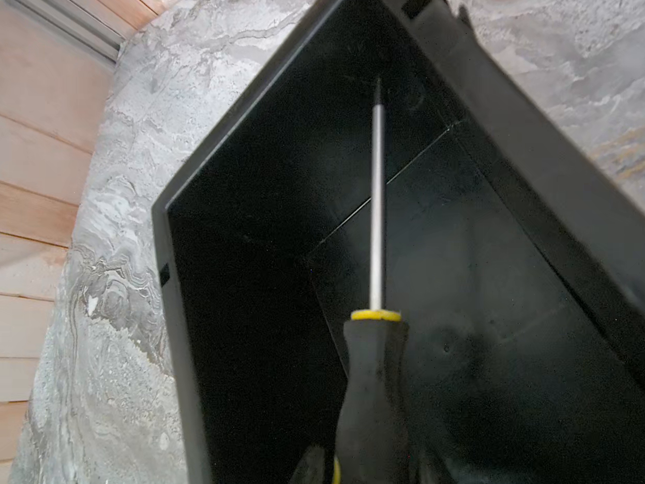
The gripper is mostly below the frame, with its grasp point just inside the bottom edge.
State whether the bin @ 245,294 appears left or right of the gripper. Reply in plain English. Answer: Compared with the jaws, the bin @ 245,294 is off to the left.
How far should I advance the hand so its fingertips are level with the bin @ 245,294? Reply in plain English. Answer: The axial distance from the jaws to the bin @ 245,294 is 0.057 meters.
